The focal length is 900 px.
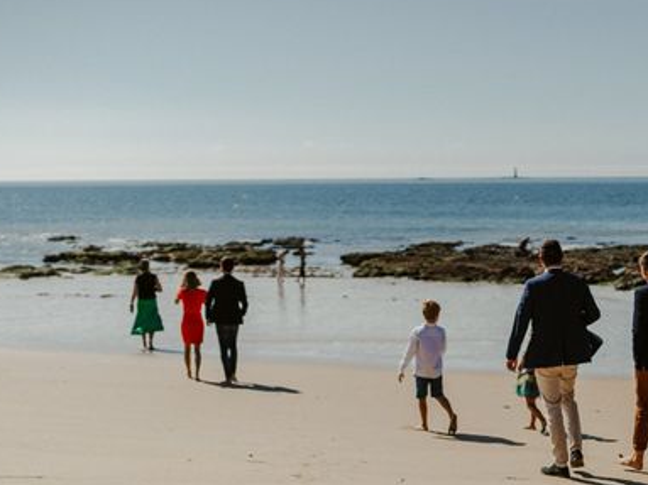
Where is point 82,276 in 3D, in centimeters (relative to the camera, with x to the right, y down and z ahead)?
(-942, 133, 3622)

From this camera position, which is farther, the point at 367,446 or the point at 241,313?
the point at 241,313

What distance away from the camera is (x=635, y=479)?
7097 millimetres

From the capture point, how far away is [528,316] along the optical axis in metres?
7.16

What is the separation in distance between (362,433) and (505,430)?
160 centimetres

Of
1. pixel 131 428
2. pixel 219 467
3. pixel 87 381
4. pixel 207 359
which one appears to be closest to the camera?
pixel 219 467

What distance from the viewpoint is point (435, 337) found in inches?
370

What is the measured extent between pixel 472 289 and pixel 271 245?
24.3 m

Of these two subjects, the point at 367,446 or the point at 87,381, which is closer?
the point at 367,446

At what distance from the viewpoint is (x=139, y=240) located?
63526 millimetres

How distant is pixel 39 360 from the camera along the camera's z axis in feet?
48.5

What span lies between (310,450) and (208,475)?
140 cm

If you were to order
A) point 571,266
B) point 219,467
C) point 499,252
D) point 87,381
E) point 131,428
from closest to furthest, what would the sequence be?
point 219,467 → point 131,428 → point 87,381 → point 571,266 → point 499,252

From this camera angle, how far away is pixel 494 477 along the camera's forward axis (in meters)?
7.13

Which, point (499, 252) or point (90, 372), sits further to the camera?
point (499, 252)

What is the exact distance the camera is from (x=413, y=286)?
3109 centimetres

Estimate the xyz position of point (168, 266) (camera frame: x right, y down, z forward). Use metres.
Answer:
(-6.89, 1.06, 40.85)

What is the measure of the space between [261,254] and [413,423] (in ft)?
103

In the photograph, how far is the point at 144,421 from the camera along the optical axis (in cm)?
967

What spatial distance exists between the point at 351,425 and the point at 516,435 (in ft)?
5.85

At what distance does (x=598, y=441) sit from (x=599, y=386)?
3.61 meters

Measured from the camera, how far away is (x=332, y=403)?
36.6 ft

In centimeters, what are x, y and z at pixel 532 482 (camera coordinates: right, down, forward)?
(164, 189, 695)
